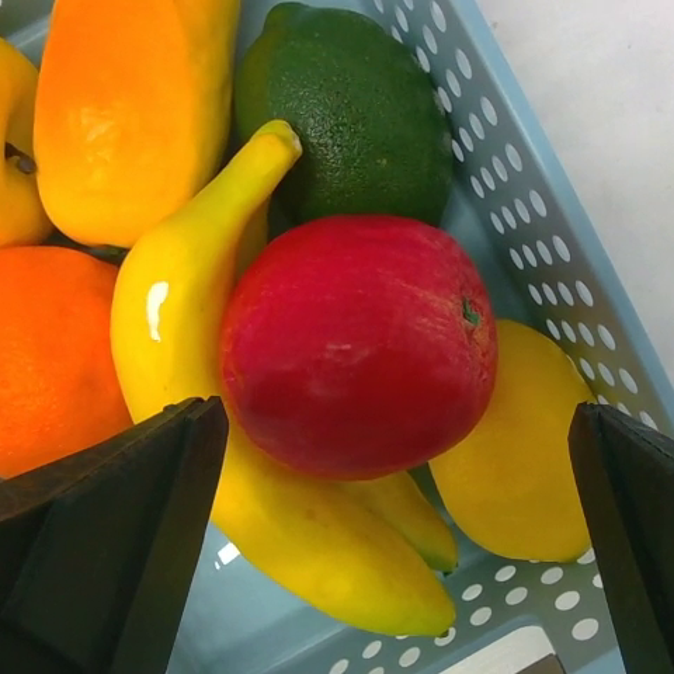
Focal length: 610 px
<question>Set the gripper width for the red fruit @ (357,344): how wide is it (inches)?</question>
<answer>2.9in</answer>
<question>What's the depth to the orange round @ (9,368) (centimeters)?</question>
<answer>16.9cm</answer>
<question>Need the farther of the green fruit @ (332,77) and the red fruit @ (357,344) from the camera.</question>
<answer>The green fruit</answer>
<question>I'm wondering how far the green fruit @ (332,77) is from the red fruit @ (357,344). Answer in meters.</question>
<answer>0.085m</answer>
